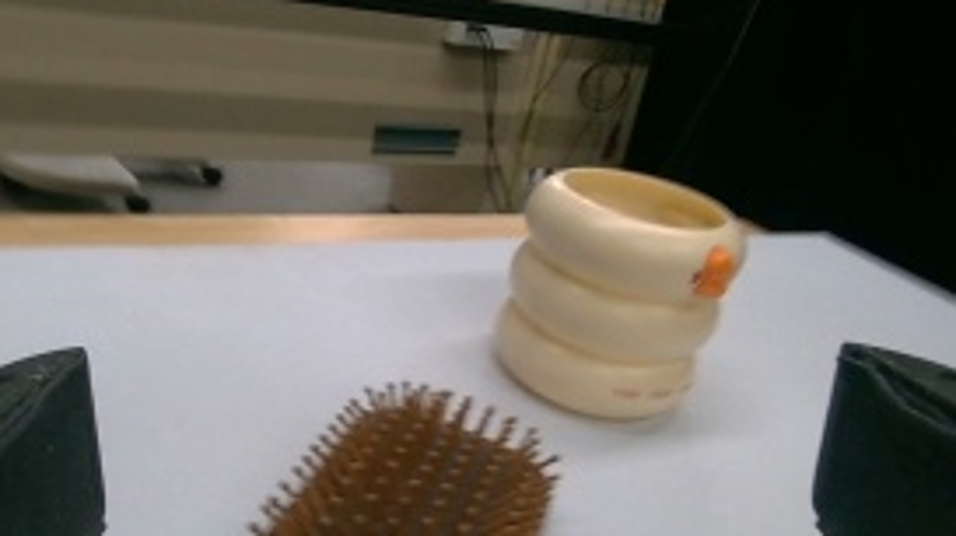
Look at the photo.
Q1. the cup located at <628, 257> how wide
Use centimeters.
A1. approx. 9.6 centimeters

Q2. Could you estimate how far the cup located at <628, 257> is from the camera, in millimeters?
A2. approx. 325 millimeters

